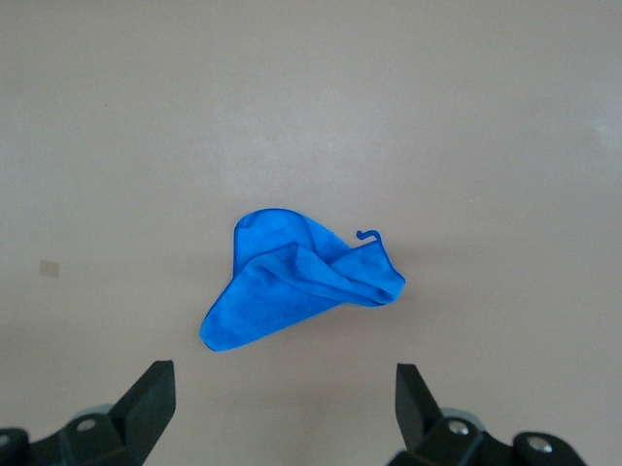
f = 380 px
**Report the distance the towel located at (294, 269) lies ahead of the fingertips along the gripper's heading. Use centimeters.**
Looking down the gripper's axis, the fingertips are behind the towel located at (294, 269) by 39.1 cm.

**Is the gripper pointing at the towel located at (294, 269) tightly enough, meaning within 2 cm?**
no

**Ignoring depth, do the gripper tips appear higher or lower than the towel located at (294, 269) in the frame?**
The gripper tips are lower in the frame.

